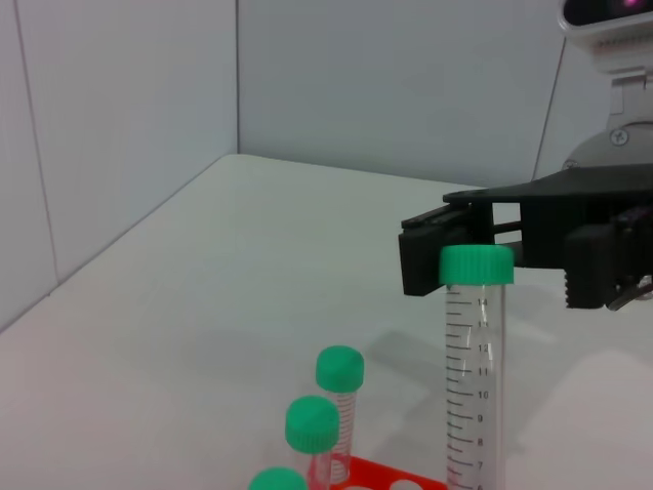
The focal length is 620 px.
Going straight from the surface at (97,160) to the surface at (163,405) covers 240mm.
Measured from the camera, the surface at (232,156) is 810mm away.
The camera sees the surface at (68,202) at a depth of 508mm.
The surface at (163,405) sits 402mm from the camera.
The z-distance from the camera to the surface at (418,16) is 712mm.
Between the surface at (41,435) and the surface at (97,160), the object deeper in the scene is the surface at (97,160).
